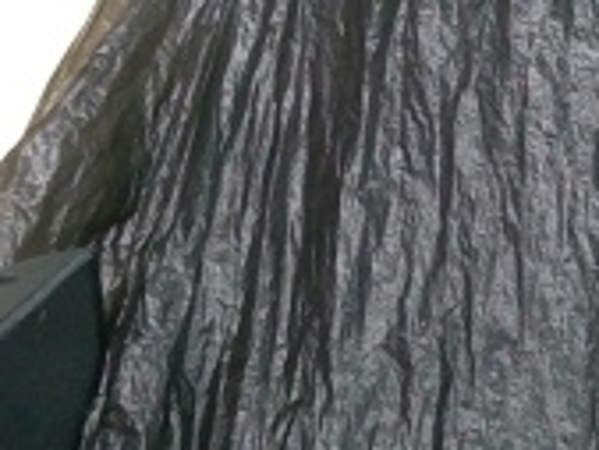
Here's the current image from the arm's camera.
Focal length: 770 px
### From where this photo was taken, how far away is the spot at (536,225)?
0.108 m.

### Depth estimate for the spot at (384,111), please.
0.101 m.

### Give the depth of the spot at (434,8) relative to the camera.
0.110 m.

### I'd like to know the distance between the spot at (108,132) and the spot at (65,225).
0.013 m.

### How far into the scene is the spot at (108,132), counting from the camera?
0.103 m.

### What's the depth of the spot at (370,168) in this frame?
0.098 m.

